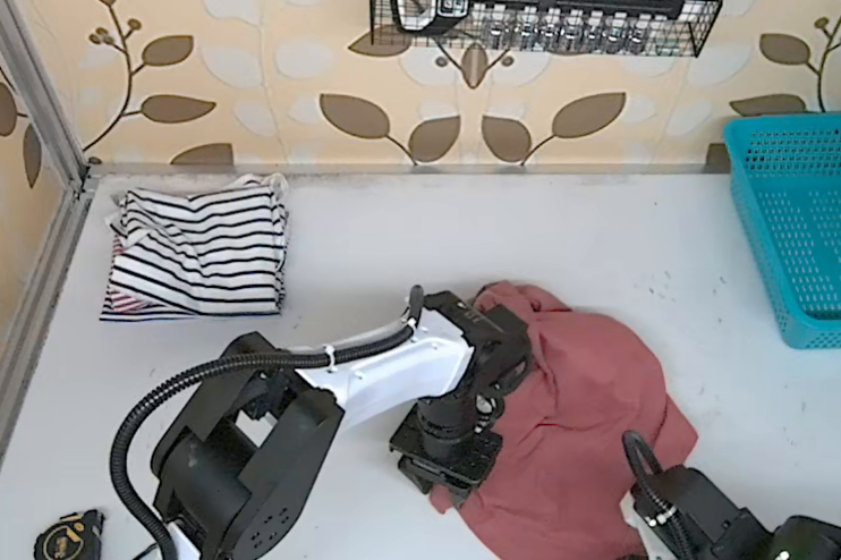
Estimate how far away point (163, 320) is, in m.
1.055
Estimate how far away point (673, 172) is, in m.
1.249
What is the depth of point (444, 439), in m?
0.802
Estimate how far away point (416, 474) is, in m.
0.838
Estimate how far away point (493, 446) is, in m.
0.837
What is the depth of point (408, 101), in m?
1.169
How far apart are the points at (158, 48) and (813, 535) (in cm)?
93.3
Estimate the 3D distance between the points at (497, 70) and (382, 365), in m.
0.629
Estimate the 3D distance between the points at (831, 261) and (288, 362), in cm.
85.2
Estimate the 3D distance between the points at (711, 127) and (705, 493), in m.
0.669
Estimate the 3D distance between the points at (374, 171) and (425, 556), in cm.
57.1
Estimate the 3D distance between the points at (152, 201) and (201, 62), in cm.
19.7
